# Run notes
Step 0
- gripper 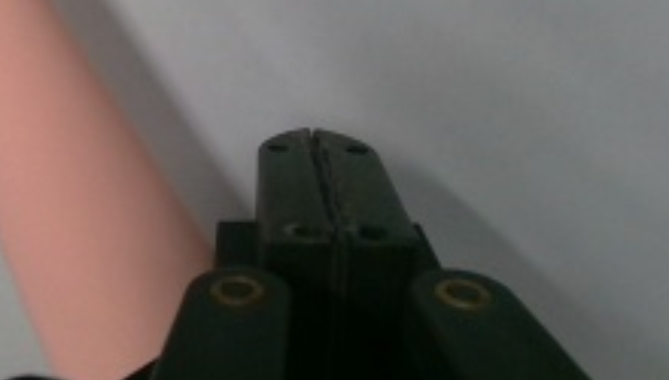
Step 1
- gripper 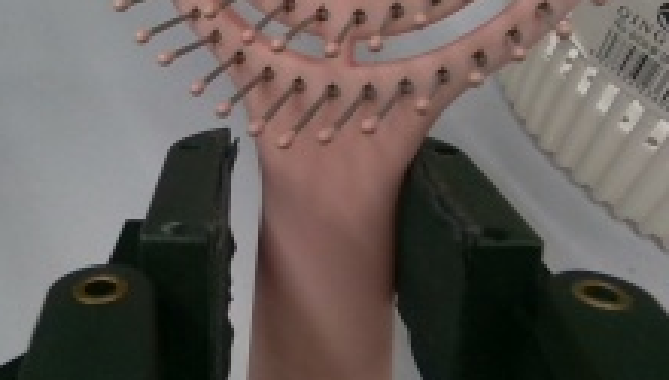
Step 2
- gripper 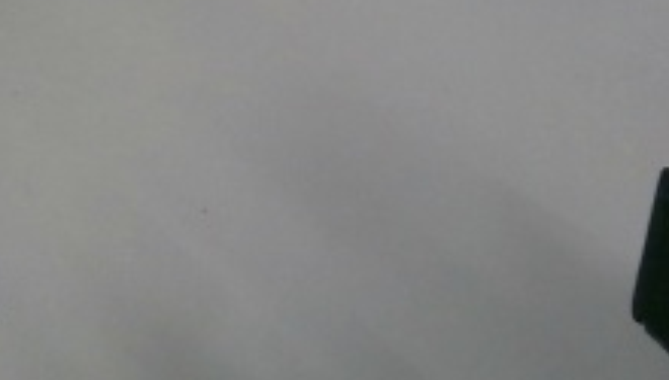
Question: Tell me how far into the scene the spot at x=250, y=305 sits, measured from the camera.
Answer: 0.151 m

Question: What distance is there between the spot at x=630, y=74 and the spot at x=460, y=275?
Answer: 0.079 m

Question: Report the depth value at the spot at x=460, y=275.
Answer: 0.154 m

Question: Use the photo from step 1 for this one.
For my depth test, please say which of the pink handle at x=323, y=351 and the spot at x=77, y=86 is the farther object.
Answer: the spot at x=77, y=86

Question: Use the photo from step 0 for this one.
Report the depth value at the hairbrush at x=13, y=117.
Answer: 0.089 m

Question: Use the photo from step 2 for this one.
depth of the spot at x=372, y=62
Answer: 0.194 m

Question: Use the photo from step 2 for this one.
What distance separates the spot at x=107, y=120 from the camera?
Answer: 0.185 m

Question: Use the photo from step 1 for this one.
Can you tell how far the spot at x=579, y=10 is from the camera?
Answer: 0.185 m

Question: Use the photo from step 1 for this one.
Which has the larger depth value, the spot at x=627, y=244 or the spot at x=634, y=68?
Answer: the spot at x=627, y=244

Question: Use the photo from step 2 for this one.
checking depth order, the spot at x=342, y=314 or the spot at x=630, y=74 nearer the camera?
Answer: the spot at x=342, y=314

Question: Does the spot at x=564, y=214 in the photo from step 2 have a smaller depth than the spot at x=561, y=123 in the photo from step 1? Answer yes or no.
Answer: yes

